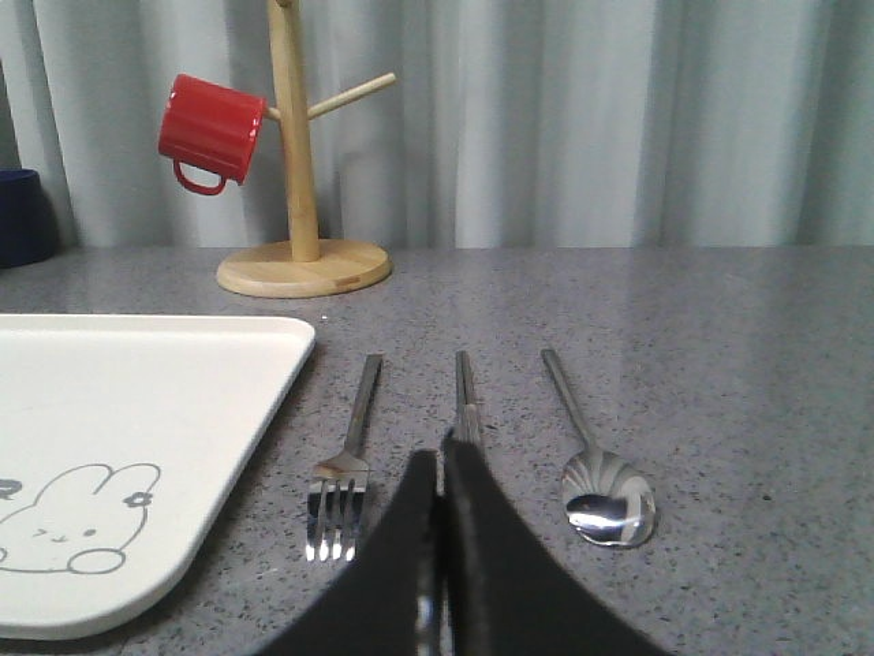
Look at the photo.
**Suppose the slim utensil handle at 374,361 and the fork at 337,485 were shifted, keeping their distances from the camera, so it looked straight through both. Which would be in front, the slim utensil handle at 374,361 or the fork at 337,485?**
The fork

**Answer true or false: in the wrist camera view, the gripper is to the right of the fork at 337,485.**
True

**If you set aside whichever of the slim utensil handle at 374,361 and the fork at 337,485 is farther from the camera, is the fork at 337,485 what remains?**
Yes

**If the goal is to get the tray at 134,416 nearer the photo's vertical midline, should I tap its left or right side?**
Left

